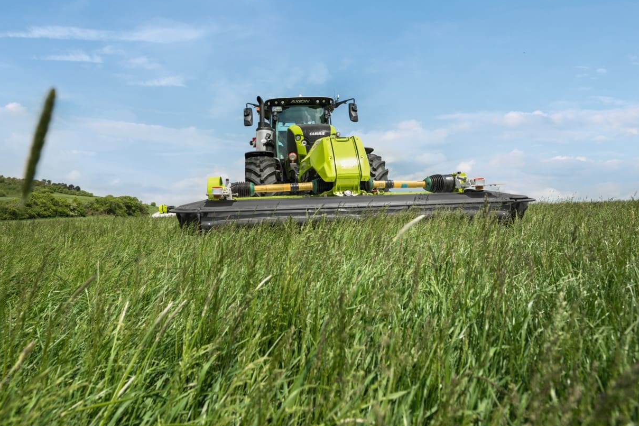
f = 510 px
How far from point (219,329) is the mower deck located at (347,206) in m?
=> 2.77 m
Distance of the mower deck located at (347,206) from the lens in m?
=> 4.39 m
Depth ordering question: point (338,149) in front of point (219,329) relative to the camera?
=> no
